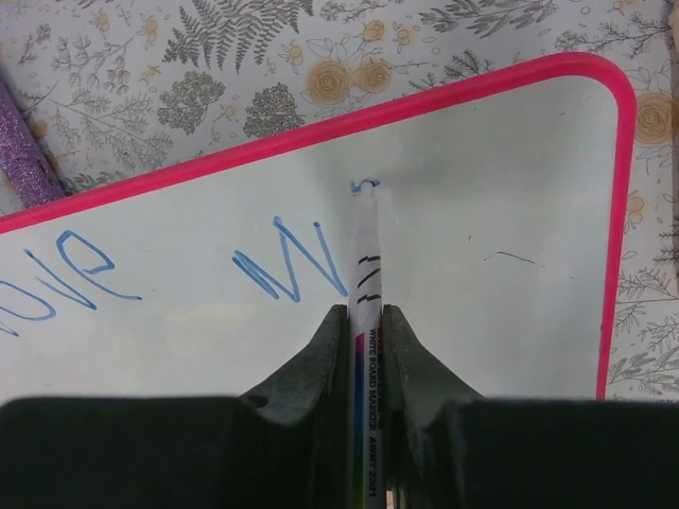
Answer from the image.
The scene depth at point (74, 125) is 49 centimetres.
The photo places point (427, 302) at a depth of 23 centimetres.
As the crow flies, point (74, 125) to point (427, 302) is 44 centimetres.
When point (359, 50) and point (329, 121) are compared by distance to the camera, the closer is point (329, 121).
Point (533, 208) is at a depth of 18 centimetres.
Seen from the camera, point (438, 187) lies at a depth of 17 centimetres.
